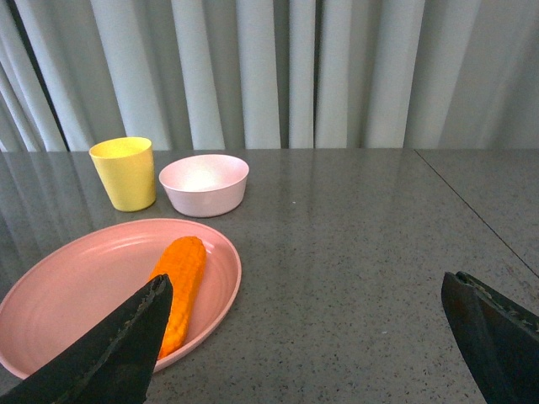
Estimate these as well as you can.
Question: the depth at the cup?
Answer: 41.5 centimeters

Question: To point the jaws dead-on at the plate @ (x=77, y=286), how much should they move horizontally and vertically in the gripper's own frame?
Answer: 19.5 centimeters to the left / 15.9 centimeters down

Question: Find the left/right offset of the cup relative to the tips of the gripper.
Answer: 19.0 centimeters to the left

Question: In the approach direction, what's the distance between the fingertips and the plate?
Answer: 16.3 centimeters

